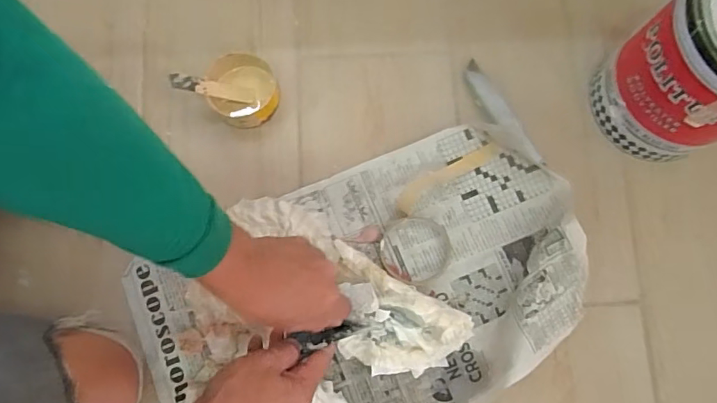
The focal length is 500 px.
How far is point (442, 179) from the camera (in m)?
0.608
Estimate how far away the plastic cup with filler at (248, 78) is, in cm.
63.1
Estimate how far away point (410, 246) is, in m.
0.591
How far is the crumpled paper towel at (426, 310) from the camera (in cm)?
56.1
